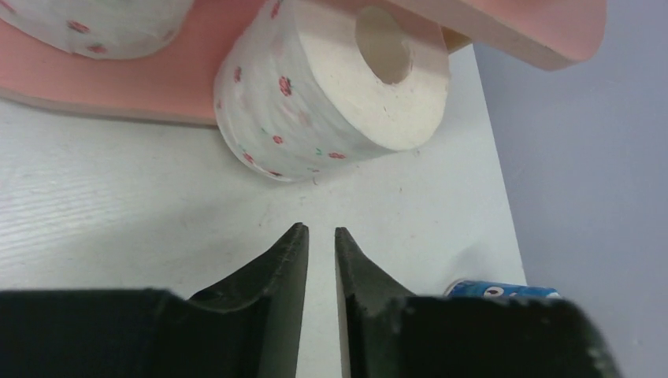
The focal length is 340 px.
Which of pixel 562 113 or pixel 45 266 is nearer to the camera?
pixel 45 266

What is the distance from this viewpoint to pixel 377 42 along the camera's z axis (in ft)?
0.601

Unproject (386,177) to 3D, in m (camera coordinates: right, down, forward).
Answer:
(0.058, -0.017, 0.363)

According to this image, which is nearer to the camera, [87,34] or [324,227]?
[87,34]

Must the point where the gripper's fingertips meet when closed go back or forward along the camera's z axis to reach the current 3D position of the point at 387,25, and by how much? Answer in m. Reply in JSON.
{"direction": "forward", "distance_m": 0.029}

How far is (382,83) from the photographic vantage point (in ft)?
0.559

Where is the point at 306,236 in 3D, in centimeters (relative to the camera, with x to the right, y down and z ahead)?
(-1.1, 1.8, 14.3)

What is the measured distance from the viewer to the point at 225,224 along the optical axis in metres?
0.260

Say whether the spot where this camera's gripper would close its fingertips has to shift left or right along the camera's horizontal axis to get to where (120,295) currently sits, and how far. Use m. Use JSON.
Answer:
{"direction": "left", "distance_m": 0.016}

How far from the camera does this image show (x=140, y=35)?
19.6 cm

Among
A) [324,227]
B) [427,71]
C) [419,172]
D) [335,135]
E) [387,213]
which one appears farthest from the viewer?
[419,172]

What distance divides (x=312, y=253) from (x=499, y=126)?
15.96 inches

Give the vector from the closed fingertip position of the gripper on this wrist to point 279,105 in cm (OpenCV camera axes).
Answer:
(-2.2, -6.2, 2.4)

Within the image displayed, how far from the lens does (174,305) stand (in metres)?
0.034

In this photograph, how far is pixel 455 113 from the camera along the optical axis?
1.478 feet

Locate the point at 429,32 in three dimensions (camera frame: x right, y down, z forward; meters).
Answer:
(0.056, -0.092, 0.195)

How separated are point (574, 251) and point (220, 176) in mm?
513

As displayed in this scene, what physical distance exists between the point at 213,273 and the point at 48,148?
0.425 feet

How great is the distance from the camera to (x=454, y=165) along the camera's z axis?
0.437 m

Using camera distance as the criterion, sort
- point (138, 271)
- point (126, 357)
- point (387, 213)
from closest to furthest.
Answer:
point (126, 357) → point (138, 271) → point (387, 213)

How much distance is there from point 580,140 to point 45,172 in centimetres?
57.9

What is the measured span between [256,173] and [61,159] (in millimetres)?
126

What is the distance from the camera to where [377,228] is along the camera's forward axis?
349 millimetres

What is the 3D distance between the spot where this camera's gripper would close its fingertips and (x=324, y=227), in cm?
16.3

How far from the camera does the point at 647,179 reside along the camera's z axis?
0.418 meters

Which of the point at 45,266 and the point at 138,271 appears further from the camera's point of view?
the point at 138,271

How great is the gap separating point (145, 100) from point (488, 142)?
0.442 metres
